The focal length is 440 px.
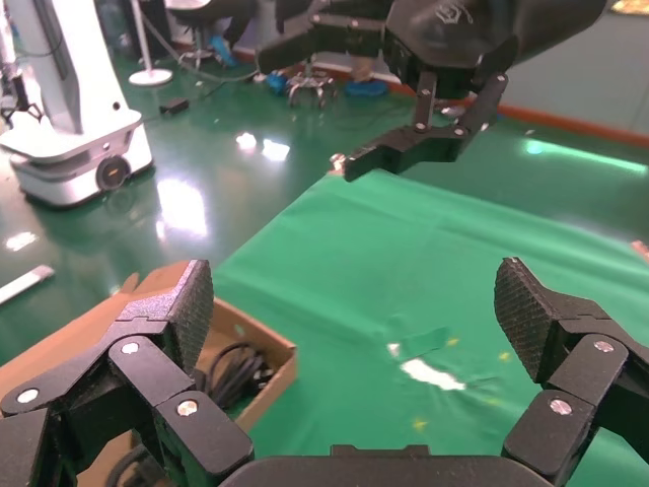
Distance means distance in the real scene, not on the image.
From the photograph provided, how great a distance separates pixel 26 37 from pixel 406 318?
7.009 feet

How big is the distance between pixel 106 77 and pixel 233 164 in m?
0.760

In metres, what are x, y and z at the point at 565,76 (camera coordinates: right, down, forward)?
(1.519, -1.052, 2.760)

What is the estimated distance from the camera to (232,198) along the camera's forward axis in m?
2.271

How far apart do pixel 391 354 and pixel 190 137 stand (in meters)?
2.627

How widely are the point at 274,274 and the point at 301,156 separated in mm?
2082

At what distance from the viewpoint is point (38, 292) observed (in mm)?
1677

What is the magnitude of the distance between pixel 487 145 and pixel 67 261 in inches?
91.00

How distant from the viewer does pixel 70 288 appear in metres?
1.711

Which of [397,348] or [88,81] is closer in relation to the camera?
[397,348]

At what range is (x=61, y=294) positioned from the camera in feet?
5.515

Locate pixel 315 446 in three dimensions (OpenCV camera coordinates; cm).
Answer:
(-0.8, 20.3, 43.7)

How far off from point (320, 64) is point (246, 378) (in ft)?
11.552

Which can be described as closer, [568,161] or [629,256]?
[629,256]

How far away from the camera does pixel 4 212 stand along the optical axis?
2.091m

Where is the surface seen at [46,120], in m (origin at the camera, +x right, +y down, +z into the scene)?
(-1.367, -0.606, 2.168)

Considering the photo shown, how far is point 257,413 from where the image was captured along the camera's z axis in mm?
450

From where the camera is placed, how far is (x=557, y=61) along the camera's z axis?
2.747 metres

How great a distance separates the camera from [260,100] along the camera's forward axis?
131.10 inches

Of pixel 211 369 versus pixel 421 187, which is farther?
pixel 421 187

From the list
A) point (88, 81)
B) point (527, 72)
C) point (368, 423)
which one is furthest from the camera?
point (527, 72)

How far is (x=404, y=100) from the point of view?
3337 millimetres

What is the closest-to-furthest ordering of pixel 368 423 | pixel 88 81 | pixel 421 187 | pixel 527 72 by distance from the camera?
pixel 368 423, pixel 421 187, pixel 88 81, pixel 527 72
